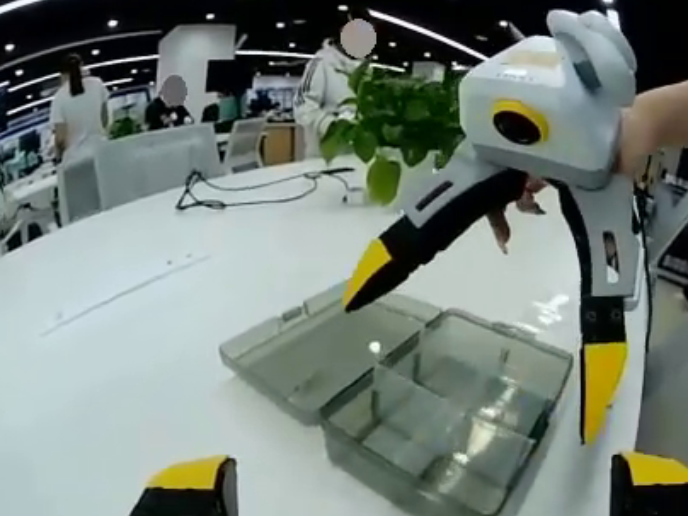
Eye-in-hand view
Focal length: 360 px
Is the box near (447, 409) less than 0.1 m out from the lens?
No
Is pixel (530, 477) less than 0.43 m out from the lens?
Yes
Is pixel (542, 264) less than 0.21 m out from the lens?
No
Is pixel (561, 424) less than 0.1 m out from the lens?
No
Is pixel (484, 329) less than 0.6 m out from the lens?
Yes
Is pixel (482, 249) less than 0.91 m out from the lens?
Yes
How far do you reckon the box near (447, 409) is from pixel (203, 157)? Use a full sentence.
The distance from the box near (447, 409) to pixel (203, 157) is 1.199 m.
